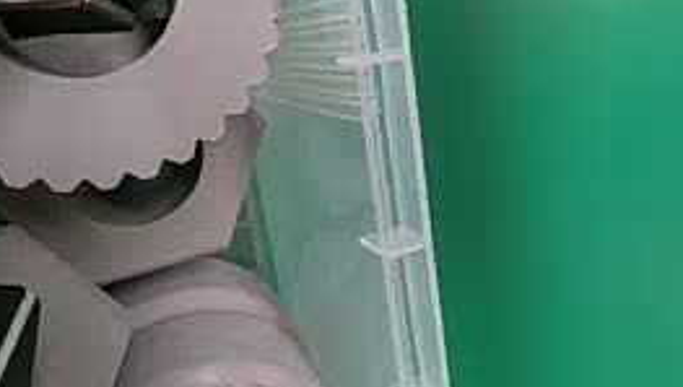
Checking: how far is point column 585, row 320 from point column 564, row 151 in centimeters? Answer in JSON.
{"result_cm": 11.1}
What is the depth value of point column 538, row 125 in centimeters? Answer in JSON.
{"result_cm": 32.2}
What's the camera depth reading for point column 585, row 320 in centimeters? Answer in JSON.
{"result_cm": 35.2}
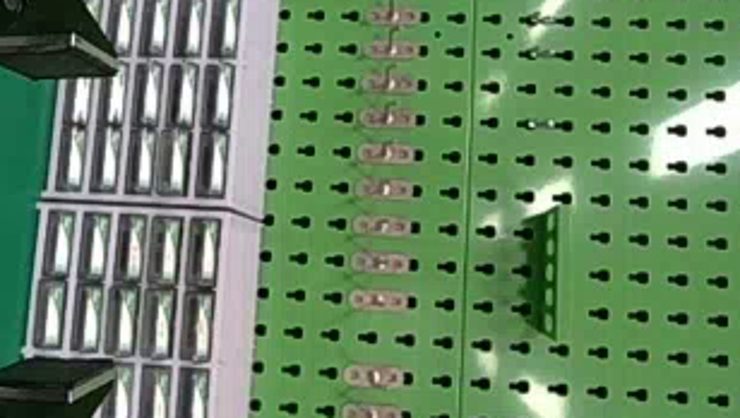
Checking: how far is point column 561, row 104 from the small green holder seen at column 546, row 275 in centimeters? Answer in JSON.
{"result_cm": 23.7}
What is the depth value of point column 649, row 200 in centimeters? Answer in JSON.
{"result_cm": 70.4}
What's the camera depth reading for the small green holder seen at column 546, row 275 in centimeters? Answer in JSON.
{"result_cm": 66.4}
